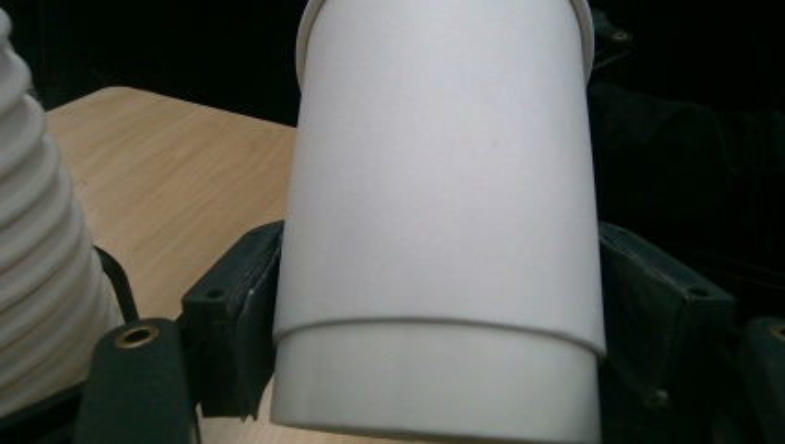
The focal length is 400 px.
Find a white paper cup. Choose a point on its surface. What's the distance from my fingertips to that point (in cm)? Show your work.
Where the fingertips would meet: pixel (427, 248), depth ≈ 11.4 cm
White paper cup: pixel (439, 337), depth ≈ 5.7 cm
Ahead = object depth - fingertip depth = 5.7 - 11.4 = -5.7 cm
Right of the fingertips ≈ -0.3 cm
Down from the fingertips ≈ 0.9 cm
Straight-line distance = √(ahead² + right² + down²) = √((-5.7)² + (-0.3)² + 0.9²) = 5.8 cm
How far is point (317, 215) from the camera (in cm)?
6.8
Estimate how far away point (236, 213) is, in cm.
39.8
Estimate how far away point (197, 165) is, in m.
0.449
